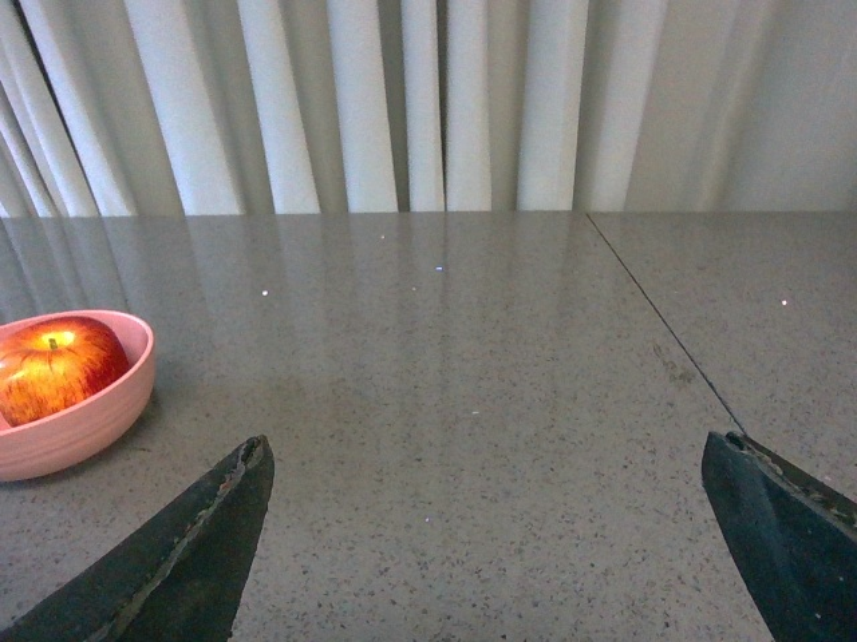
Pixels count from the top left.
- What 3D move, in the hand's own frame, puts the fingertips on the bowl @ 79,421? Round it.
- You'd move 20 cm to the left, 12 cm down and 15 cm forward.
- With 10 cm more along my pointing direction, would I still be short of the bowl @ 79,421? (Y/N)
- Y
